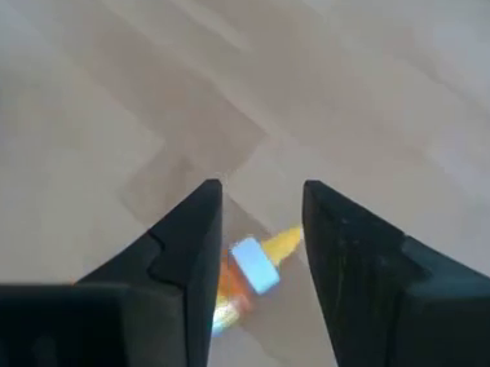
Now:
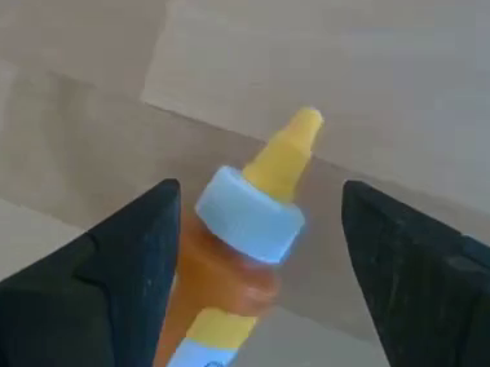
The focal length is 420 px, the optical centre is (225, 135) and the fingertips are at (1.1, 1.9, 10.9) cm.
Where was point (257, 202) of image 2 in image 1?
[263, 255]
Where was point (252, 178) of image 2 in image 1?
[264, 244]
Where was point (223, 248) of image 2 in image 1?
[239, 273]
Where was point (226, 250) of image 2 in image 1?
[240, 274]
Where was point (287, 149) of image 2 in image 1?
[282, 245]
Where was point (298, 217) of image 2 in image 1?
[276, 275]
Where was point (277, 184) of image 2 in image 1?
[273, 258]
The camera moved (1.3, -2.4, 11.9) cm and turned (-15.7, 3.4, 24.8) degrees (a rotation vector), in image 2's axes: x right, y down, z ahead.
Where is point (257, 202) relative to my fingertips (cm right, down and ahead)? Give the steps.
In image 1: (263, 255)
Lens distortion: small
Without the rotation = (263, 255) rotated by (15.7, -3.4, -24.8) degrees = (259, 119)
Shift in y = 119 − 202 = -83 px
Pixels from centre = 119 − 135 = -16 px
Depth = (focal length × move down − pixels from centre × move ahead) ÷ shift = (420 × (-2.4) − (-16) × 11.9) ÷ (-83) = (-1008 − (-190.4)) ÷ (-83) = -817.6 ÷ (-83) = 9.9 cm
Right of the camera = (x − centre x) × depth ÷ focal length = (257 − 225) × 9.9 ÷ 420 = 0.8 cm
Down from the camera = (y − centre y) × depth ÷ focal length = (202 − 135) × 9.9 ÷ 420 = 1.6 cm
From the fingertips = (right, down, depth) − fingertips = (0.8, 1.6, 9.9) − (1.1, 1.9, 10.9) = (-0.3, -0.3, -1.0) cm
Between the fingers? yes
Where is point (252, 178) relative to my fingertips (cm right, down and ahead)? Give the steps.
In image 1: (264, 244)
Lens distortion: small
Without the rotation = (264, 244) rotated by (15.7, -3.4, -24.8) degrees = (255, 110)
Shift in y = 110 − 178 = -68 px
Pixels from centre = 110 − 135 = -25 px
Depth = (focal length × move down − pixels from centre × move ahead) ÷ shift = (420 × (-2.4) − (-25) × 11.9) ÷ (-68) = (-1008 − (-297.5)) ÷ (-68) = -710.5 ÷ (-68) = 10.4 cm
Right of the camera = (x − centre x) × depth ÷ focal length = (252 − 225) × 10.4 ÷ 420 = 0.7 cm
Down from the camera = (y − centre y) × depth ÷ focal length = (178 − 135) × 10.4 ÷ 420 = 1.1 cm
From the fingertips = (right, down, depth) − fingertips = (0.7, 1.1, 10.4) − (1.1, 1.9, 10.9) = (-0.4, -0.8, -0.5) cm
Between the fingers? yes
